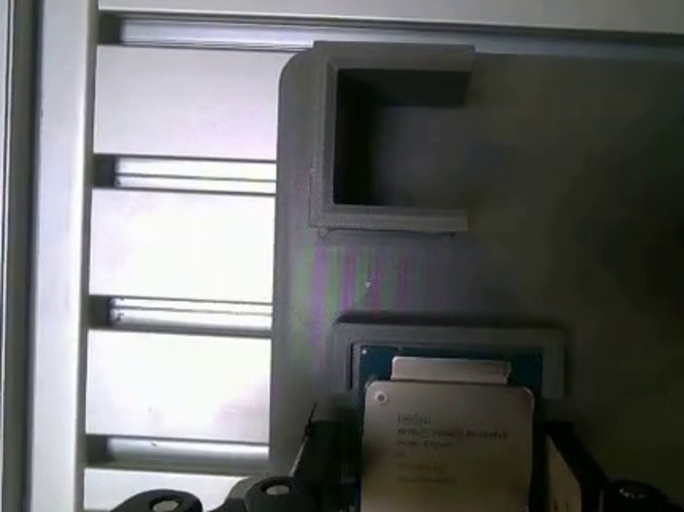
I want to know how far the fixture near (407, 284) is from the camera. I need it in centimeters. approximately 16.5 cm
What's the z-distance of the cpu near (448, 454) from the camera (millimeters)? approximately 152 mm
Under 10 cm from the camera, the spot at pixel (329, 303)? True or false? false
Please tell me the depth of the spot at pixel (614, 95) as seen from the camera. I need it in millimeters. approximately 158 mm
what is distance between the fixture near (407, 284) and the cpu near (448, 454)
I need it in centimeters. approximately 4.4 cm
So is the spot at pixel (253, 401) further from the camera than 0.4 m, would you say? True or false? false
